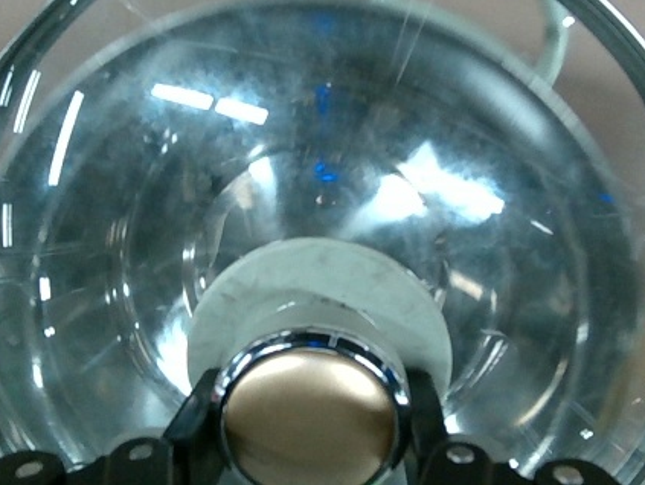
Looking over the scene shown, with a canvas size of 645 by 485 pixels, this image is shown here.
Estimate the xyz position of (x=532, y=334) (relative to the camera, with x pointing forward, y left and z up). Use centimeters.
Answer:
(22.2, -8.0, -3.5)

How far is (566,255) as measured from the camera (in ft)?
0.695

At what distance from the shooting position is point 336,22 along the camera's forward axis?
20.4cm

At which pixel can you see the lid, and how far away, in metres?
(319, 162), 0.222 metres

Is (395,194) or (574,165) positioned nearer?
(574,165)

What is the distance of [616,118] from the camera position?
319 mm

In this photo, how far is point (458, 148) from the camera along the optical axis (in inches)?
8.33

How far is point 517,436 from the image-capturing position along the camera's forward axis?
0.728 ft

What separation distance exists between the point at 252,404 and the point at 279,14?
13.4 centimetres

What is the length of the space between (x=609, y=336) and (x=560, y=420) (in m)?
0.036

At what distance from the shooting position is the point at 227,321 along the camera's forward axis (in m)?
0.163

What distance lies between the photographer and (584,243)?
20.9 cm

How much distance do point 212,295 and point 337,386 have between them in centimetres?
4.6

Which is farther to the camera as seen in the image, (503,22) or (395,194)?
(503,22)

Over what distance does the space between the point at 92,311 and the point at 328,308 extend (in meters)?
0.118

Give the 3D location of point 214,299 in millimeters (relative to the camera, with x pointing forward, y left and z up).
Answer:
(161, 29, -15)

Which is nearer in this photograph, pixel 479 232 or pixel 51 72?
pixel 51 72

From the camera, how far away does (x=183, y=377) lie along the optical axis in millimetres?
222
